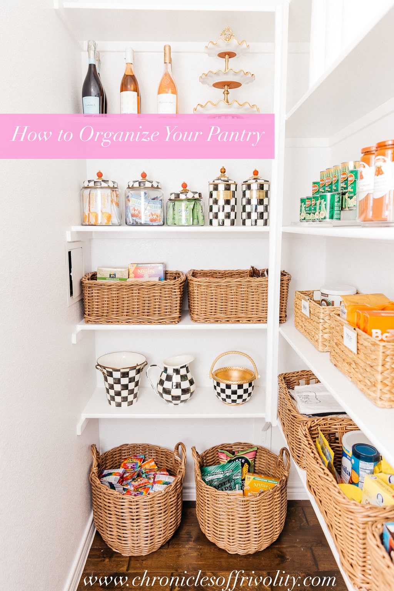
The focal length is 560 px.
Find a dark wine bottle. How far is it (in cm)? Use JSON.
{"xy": [92, 85], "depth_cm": 203.0}
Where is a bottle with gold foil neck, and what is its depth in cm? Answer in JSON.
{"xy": [167, 87], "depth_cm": 205.7}
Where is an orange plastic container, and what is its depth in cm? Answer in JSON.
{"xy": [366, 183], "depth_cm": 131.8}
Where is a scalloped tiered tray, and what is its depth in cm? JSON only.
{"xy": [226, 75], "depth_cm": 201.8}
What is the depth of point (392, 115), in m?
1.689
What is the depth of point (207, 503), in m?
2.099
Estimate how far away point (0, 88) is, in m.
1.492
